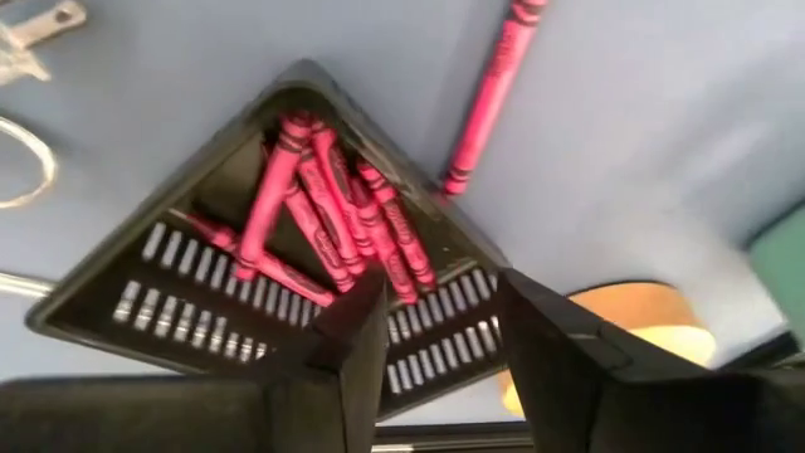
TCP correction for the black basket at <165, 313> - left by 10 cm and down by 3 cm
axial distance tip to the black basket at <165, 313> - 3 cm
